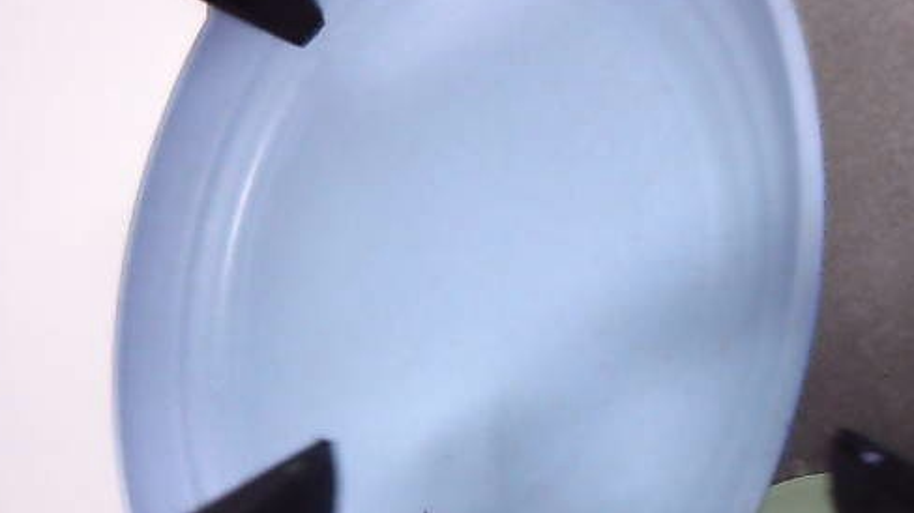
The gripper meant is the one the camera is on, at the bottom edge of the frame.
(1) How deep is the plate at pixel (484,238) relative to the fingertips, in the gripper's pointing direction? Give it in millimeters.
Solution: 68 mm.
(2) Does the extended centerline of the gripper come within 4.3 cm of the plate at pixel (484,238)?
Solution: Yep.
